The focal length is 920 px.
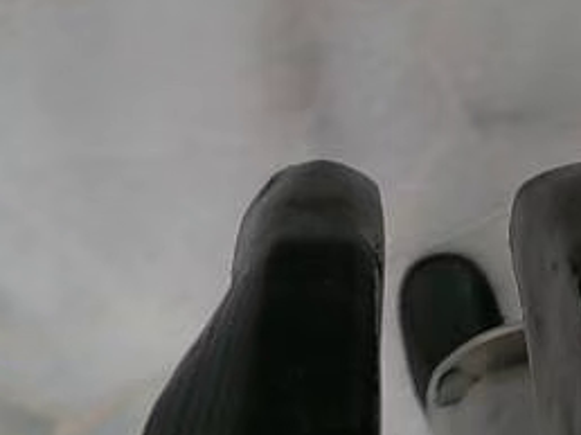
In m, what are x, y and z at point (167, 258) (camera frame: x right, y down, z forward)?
(-0.084, 0.027, 0.656)

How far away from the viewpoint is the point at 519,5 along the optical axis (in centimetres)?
59.3

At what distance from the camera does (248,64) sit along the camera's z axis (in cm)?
62.3

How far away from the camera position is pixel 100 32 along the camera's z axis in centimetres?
63.5

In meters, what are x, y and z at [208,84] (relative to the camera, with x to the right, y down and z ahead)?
(-0.055, -0.092, 0.628)

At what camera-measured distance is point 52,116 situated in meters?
0.65

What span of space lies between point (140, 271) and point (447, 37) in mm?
267

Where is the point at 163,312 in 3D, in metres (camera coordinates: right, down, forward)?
(-0.086, 0.064, 0.647)

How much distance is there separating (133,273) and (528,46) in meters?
0.31

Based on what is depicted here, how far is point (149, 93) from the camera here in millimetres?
636

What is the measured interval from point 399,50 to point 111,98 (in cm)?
20.3

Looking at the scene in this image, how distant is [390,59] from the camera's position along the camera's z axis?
60.9 centimetres

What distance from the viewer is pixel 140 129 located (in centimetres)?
64.4

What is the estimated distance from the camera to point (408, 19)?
1.981 feet

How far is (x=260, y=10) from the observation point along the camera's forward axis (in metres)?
0.62
